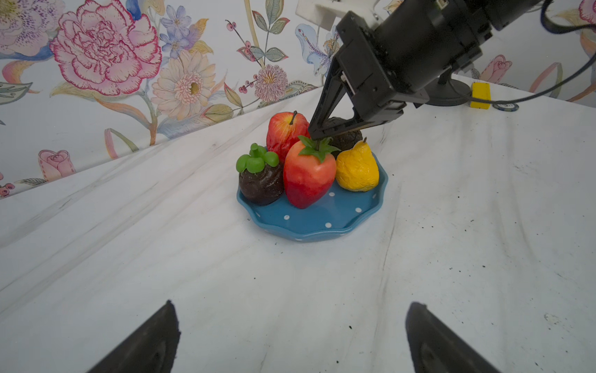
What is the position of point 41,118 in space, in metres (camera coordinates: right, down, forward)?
(-0.422, -0.105, 0.374)

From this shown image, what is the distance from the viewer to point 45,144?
1.288ft

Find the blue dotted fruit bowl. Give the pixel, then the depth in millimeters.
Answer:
(319, 231), 249 millimeters

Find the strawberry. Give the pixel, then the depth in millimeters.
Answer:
[308, 176], 254 millimeters

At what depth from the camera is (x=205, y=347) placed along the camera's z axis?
19.9 centimetres

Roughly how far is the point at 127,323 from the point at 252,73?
0.478 metres

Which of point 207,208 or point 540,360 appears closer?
point 540,360

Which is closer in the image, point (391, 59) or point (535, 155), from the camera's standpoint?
point (391, 59)

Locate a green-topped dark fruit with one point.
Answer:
[260, 180]

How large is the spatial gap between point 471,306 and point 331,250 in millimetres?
129

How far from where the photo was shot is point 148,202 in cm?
33.3

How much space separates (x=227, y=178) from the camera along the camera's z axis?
359 millimetres

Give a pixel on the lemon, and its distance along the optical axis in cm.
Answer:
[356,167], 27.3 cm

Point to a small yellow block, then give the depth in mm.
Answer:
(480,95), 461 mm

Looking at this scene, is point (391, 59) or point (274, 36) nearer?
point (391, 59)

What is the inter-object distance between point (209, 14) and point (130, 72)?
0.176 meters

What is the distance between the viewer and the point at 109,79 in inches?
15.64

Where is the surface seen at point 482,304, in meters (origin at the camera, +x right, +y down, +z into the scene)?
(0.161, 0.097, 0.208)

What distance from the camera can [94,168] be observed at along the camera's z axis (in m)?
0.407

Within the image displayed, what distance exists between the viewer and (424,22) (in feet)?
0.470

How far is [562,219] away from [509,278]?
11.5 cm

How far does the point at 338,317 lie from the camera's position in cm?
20.8
